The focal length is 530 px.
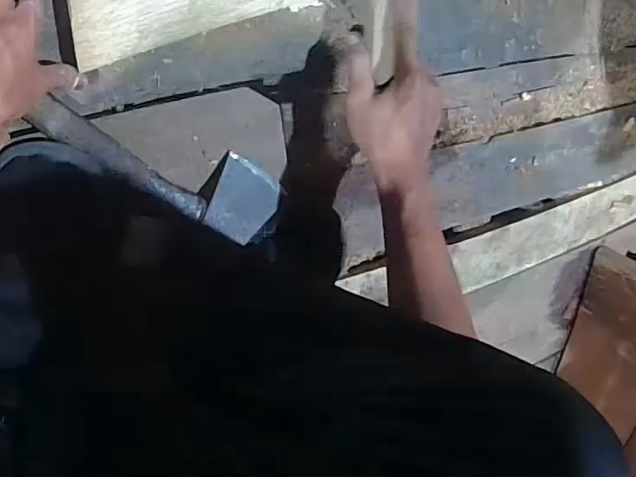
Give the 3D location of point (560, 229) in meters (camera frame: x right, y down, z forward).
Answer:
(0.365, -0.004, 0.732)

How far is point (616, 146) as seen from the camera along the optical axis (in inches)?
28.43

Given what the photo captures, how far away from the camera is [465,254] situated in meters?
0.679

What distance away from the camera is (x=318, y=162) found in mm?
539

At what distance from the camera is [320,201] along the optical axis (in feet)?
1.784

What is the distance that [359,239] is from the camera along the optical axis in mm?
618

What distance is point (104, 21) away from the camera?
1.270 ft

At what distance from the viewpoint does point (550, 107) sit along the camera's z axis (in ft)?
2.084

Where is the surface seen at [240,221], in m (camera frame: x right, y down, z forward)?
(-0.076, -0.017, 0.520)

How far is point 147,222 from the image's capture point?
495 millimetres

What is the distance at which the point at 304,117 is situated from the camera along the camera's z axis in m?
0.530

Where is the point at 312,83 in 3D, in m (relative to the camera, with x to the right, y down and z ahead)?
(-0.002, -0.154, 0.522)
